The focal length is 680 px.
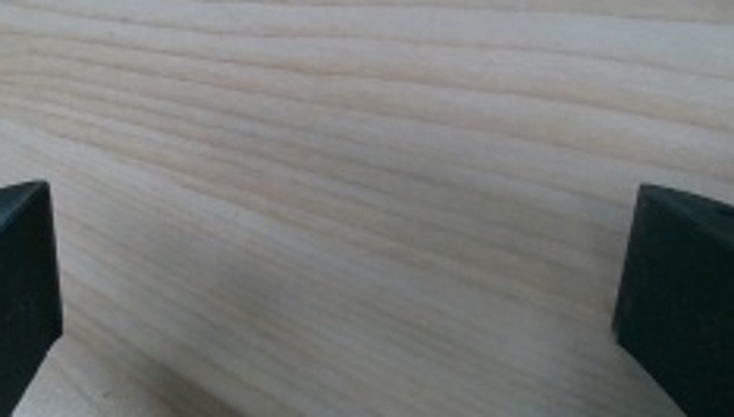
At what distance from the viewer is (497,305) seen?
124 mm

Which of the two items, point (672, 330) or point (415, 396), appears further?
point (415, 396)

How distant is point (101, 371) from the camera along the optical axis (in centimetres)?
12.2

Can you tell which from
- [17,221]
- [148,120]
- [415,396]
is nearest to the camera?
[17,221]

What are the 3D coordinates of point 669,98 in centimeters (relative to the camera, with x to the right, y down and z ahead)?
(5.8, -2.2, 14.0)

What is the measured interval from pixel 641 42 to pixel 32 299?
0.414 ft

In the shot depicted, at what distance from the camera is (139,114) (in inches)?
5.88

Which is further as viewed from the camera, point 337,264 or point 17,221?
point 337,264

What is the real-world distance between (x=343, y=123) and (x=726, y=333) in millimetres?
82

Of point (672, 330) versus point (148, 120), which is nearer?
point (672, 330)

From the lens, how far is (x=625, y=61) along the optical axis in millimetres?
145

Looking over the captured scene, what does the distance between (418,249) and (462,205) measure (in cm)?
1.2

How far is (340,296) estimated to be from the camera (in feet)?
0.413

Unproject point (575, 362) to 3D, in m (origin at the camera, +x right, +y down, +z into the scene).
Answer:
(0.033, 0.025, 0.119)

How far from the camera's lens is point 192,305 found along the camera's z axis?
0.127m

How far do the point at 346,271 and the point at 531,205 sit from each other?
0.037 m

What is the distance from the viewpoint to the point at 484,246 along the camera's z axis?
129 millimetres

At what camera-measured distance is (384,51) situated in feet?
0.498

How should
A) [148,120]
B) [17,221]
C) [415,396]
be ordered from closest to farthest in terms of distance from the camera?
[17,221]
[415,396]
[148,120]

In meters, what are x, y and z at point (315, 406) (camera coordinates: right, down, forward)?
(-0.009, 0.033, 0.117)

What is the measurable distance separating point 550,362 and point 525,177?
0.035 metres

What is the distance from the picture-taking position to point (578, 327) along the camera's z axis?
0.121 meters

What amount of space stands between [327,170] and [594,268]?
5.2 cm
